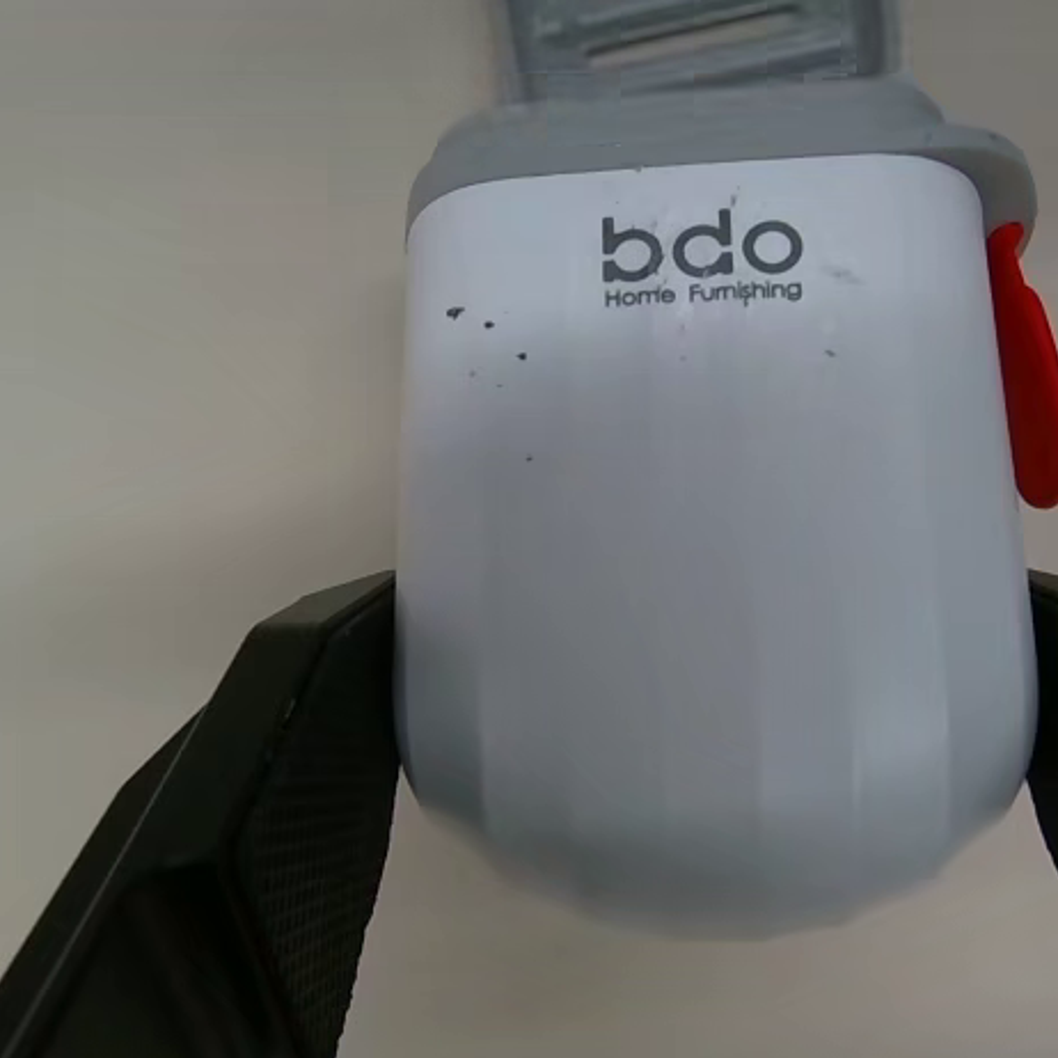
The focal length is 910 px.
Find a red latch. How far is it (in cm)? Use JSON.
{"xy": [1040, 406], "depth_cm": 9.7}
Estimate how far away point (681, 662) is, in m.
0.077
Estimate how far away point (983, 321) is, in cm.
9.0
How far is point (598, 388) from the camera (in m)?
0.085
